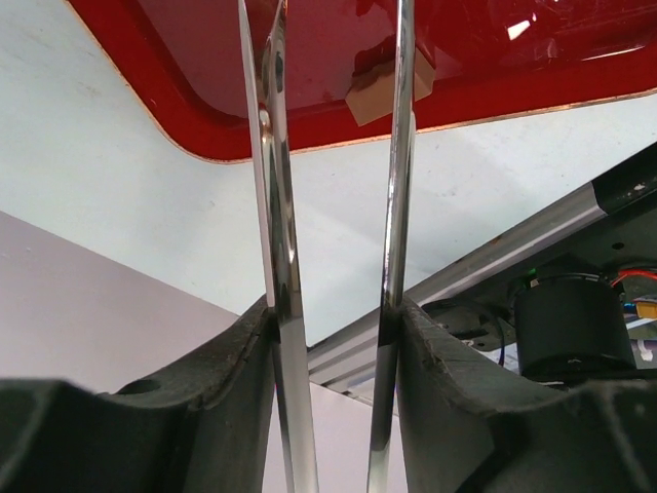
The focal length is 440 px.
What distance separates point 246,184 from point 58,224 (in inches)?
7.11

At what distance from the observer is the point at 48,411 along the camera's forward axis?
0.034 meters

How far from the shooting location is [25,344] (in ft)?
1.249

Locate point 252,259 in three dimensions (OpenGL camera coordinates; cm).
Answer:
(-5.8, -1.0, -34.0)

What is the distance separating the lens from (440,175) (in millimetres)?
242

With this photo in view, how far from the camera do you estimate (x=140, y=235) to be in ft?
1.125

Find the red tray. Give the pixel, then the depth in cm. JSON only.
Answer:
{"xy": [177, 98], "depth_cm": 22.9}

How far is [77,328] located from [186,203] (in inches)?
7.79

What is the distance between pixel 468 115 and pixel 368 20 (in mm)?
58

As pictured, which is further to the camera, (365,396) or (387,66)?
(365,396)

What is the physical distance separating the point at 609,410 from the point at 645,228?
25.5 centimetres

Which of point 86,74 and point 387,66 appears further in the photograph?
point 86,74

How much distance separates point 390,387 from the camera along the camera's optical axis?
124 millimetres

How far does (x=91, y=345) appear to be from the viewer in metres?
0.407

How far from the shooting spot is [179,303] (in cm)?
46.7

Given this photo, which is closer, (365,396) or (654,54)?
(654,54)

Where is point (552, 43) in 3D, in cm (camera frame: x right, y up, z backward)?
(9.1, 8.2, -17.4)

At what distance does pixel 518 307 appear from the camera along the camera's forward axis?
277 millimetres
